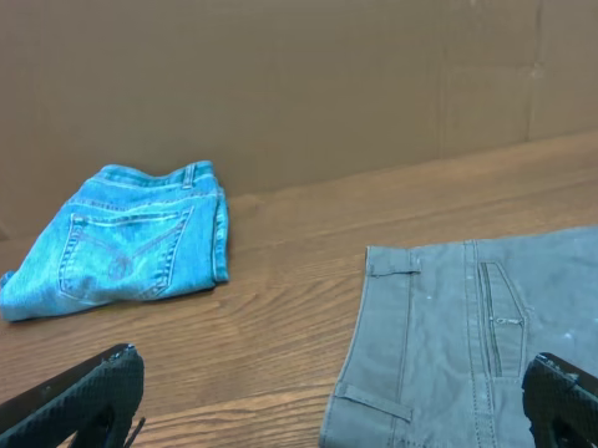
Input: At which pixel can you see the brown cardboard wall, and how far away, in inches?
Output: (310, 75), 21 inches
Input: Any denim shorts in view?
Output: Yes.
